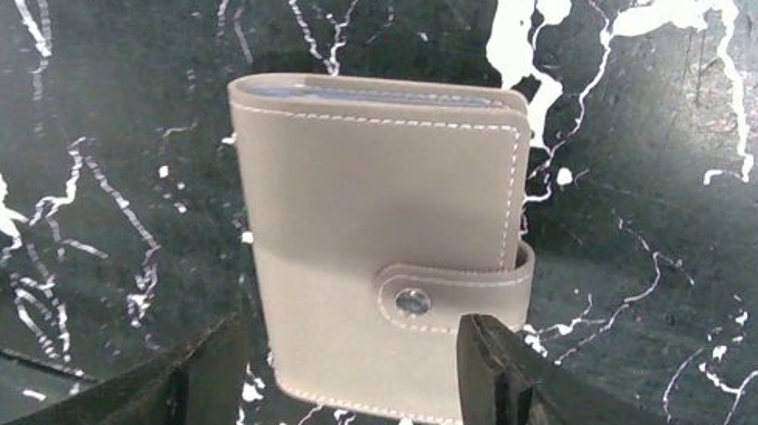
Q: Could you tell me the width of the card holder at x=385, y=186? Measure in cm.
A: 7.8 cm
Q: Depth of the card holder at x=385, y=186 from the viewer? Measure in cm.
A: 15.2 cm
